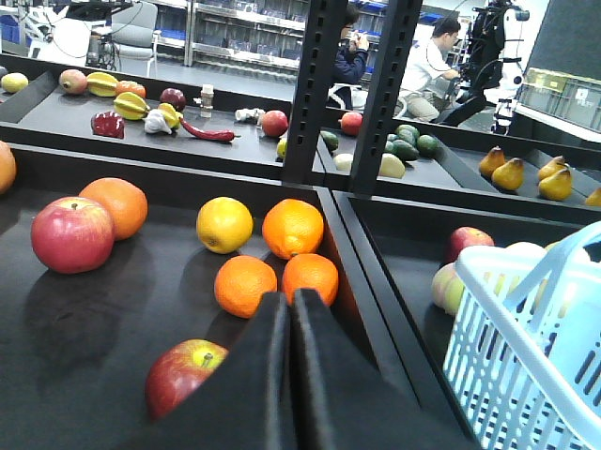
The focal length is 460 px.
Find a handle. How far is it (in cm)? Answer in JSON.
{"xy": [562, 253], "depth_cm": 34.6}
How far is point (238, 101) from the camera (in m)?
1.570
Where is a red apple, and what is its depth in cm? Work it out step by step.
Location: (73, 229)
Endpoints: (72, 197), (72, 273)
Span in pixels = 273 - 197 = 76 px
True span ≈ 9.5 cm
Depth = focal length · true span / span in pixels = 460 · 9.5 / 76 = 57.5 cm
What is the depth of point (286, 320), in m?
0.104
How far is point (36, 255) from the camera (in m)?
0.613
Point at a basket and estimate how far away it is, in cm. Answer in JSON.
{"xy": [522, 367], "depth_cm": 37.3}
